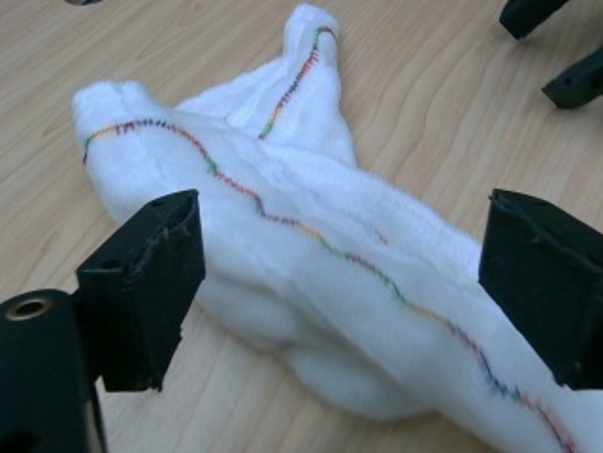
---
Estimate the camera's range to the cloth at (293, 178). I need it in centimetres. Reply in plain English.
About 19.0cm from the camera.
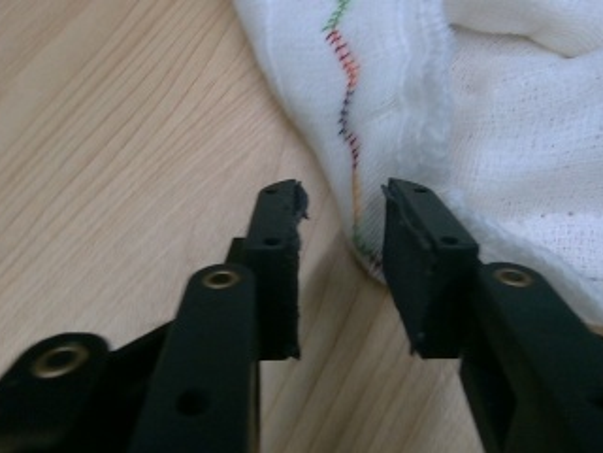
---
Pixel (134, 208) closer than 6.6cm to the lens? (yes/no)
No
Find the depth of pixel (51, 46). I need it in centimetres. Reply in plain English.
About 16.0cm.
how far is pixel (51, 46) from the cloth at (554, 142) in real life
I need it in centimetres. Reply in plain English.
Around 17.7cm.
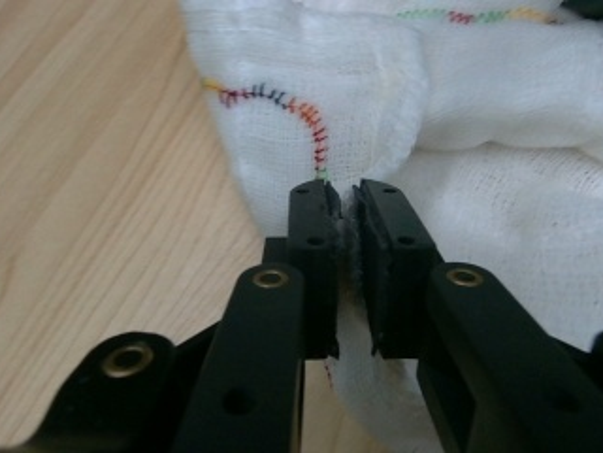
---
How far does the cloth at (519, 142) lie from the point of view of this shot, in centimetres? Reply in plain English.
Somewhere near 10.0cm.
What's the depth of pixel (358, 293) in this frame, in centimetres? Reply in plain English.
Roughly 9.5cm from the viewpoint.
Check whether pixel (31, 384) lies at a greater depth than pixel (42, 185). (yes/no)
No
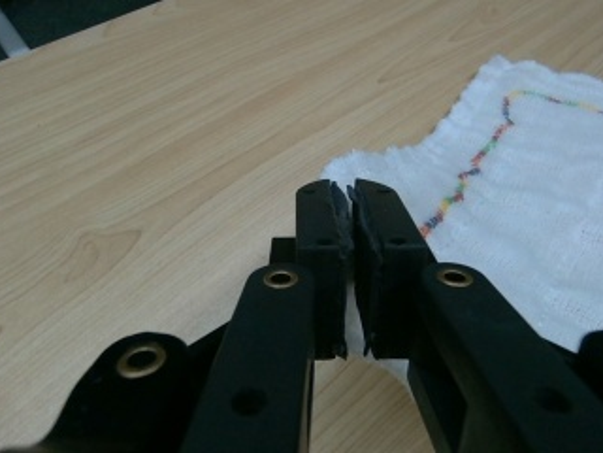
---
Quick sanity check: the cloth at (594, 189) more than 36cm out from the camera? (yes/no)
No
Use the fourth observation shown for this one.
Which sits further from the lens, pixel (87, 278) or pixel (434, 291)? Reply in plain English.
Looks like pixel (87, 278).
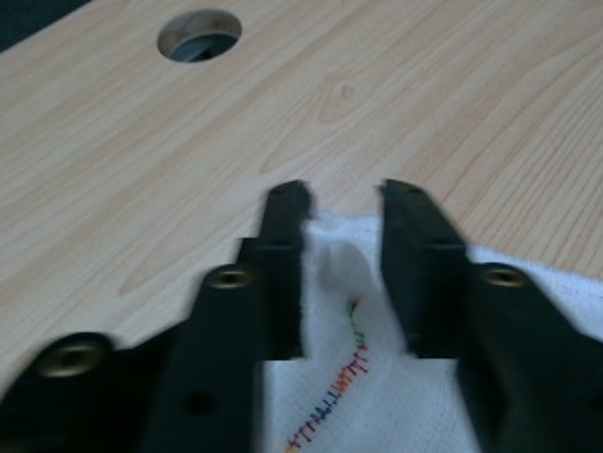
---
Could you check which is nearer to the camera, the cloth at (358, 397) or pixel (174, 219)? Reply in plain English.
The closer one is the cloth at (358, 397).
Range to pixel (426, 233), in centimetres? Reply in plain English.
Somewhere near 8.4cm.
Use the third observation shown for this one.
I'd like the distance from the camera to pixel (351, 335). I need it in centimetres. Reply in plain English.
Roughly 9.1cm from the viewpoint.
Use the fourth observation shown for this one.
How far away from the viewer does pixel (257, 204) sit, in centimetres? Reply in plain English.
It's 20.6cm away.
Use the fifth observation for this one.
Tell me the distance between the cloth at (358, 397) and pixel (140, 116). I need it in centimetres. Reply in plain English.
Close to 17.0cm.
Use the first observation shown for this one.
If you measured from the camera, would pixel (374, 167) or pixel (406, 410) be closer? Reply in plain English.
Should be pixel (406, 410).
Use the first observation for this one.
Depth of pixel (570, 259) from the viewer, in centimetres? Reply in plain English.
7.2cm or so.
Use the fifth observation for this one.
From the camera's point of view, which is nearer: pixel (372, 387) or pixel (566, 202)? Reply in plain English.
Pixel (372, 387) sits closer.
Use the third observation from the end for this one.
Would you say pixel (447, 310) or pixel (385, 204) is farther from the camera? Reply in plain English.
Pixel (385, 204), it's more distant.
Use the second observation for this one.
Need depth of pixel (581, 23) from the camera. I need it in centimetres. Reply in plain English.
12.3cm, roughly.
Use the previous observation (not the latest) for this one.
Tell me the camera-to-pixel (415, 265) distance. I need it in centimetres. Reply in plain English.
About 8.3cm from the camera.
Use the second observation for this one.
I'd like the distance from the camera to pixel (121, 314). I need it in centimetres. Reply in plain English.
Approximately 12.2cm.
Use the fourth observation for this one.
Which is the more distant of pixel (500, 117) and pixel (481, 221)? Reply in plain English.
Farther: pixel (500, 117)
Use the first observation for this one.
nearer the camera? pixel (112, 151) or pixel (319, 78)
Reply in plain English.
Pretty sure it's pixel (112, 151).
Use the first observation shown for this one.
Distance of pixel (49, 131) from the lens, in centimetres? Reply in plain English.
About 24.3cm.
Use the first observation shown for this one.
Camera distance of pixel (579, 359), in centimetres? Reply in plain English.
The camera is 7.1cm from pixel (579, 359).
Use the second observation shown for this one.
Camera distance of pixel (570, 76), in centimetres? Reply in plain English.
9.9cm.
